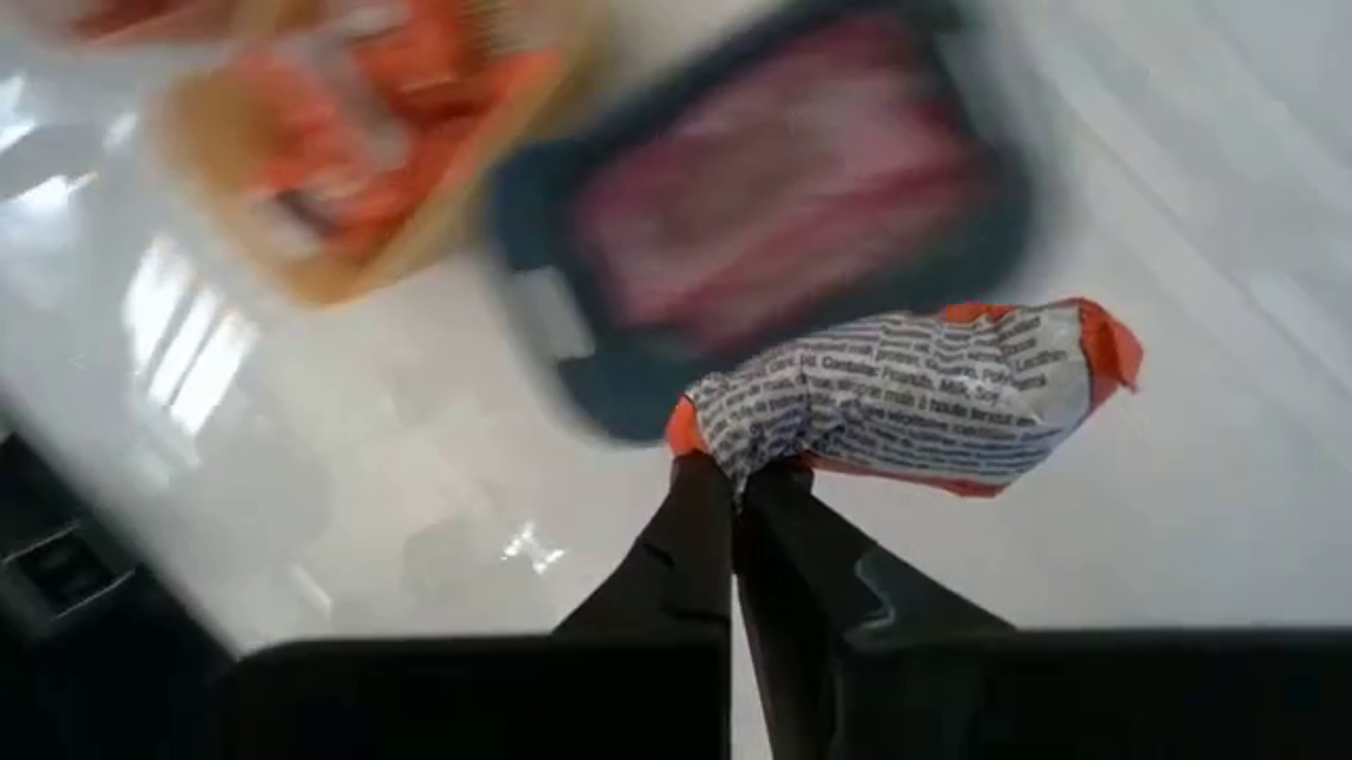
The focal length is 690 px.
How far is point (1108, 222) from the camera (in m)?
0.219
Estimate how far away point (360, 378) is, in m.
0.317
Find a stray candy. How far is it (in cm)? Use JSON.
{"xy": [941, 400], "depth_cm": 9.9}
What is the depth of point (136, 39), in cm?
25.0
